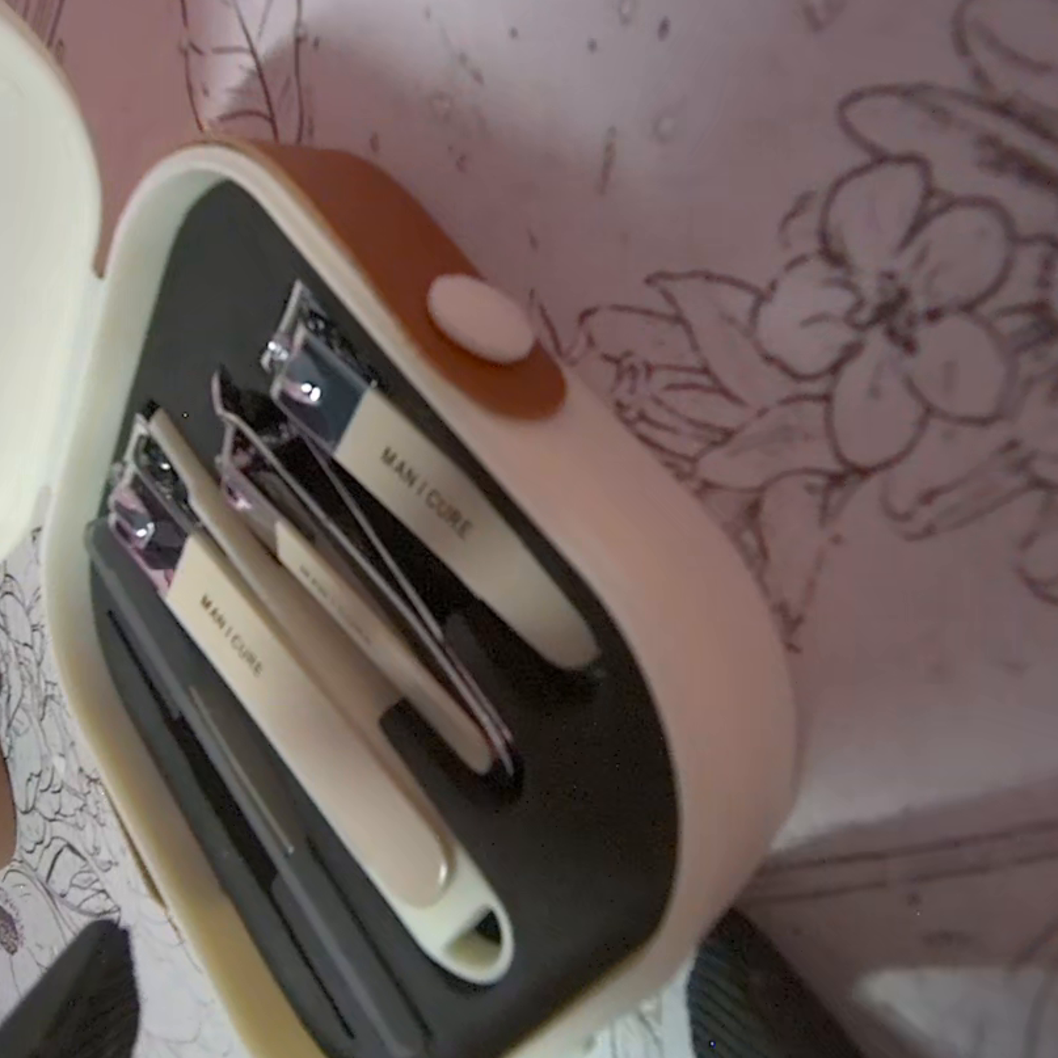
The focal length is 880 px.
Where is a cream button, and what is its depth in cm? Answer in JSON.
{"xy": [475, 312], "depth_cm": 8.9}
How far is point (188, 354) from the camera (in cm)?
11.7
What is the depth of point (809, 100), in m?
0.076
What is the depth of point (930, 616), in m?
0.076
